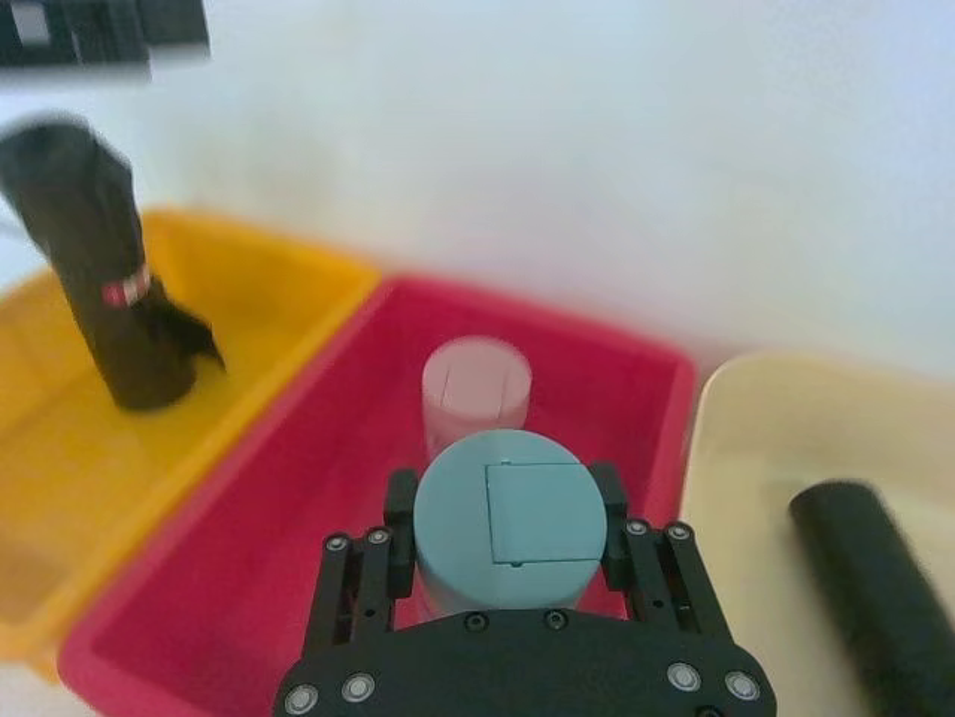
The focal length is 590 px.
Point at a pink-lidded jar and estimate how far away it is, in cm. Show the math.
Location: (475, 389)
Edge pixels: (421, 400), (531, 391)
Size in the image = √((531 − 421)² + (400 − 391)²) = 110 px
Physical size ≈ 5.0 cm
Distance = focal length × physical size / size in the image = 590 × 5.0 / 110 = 26.8 cm
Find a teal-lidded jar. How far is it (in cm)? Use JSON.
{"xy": [508, 513], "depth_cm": 14.8}
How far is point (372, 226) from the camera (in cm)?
37.6
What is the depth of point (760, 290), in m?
0.314
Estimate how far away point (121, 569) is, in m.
0.212
